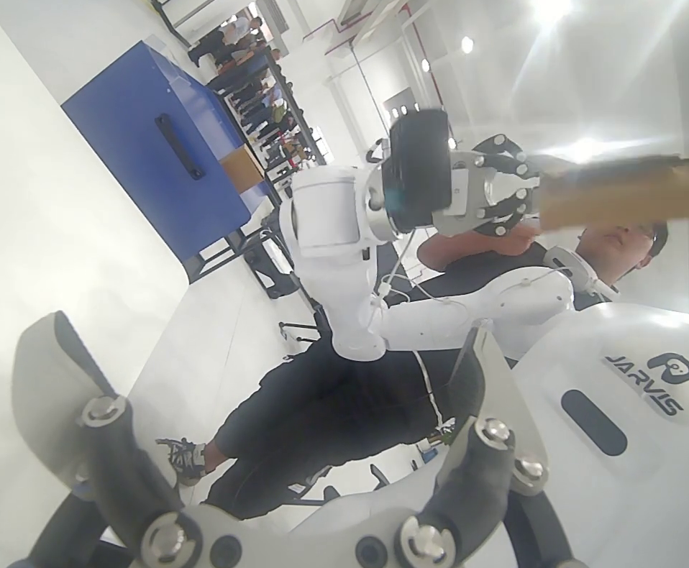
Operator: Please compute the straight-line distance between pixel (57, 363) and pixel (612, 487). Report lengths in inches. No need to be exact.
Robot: 15 inches.
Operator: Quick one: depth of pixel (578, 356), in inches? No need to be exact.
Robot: 14 inches.
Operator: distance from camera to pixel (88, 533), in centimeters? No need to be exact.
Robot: 6 centimeters.
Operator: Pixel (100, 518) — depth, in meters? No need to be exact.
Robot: 0.06 meters.
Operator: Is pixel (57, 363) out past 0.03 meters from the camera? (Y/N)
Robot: Y.
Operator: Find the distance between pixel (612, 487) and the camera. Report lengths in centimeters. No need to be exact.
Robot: 28 centimeters.
